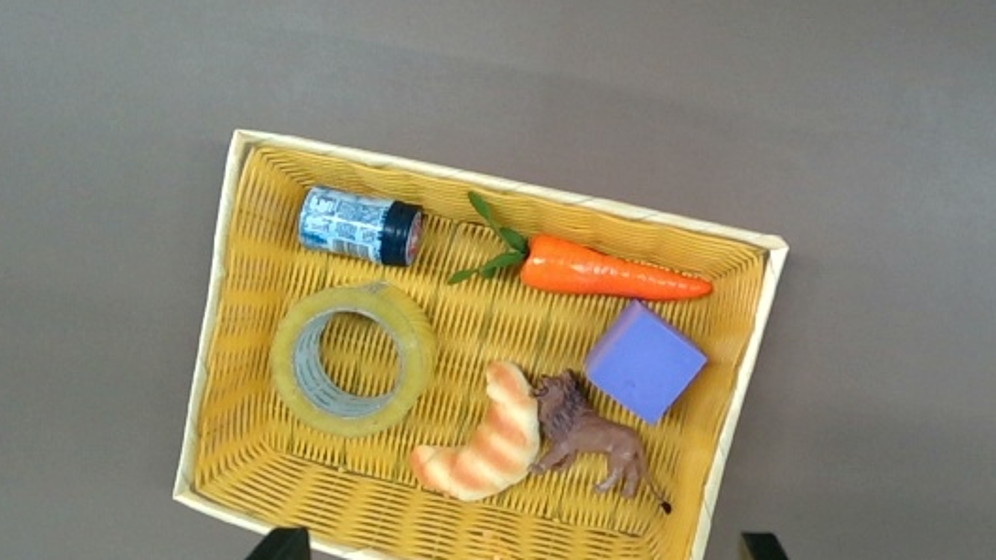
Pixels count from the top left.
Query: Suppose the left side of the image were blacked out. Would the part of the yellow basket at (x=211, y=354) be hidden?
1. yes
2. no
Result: 1
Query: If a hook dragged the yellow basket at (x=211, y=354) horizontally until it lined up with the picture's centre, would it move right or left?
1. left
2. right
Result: 2
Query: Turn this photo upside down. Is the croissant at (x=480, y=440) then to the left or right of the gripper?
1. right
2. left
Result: 1
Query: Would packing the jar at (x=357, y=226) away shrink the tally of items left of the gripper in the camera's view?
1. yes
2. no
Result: 1
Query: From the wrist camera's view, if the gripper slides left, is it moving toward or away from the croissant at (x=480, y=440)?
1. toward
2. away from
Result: 1
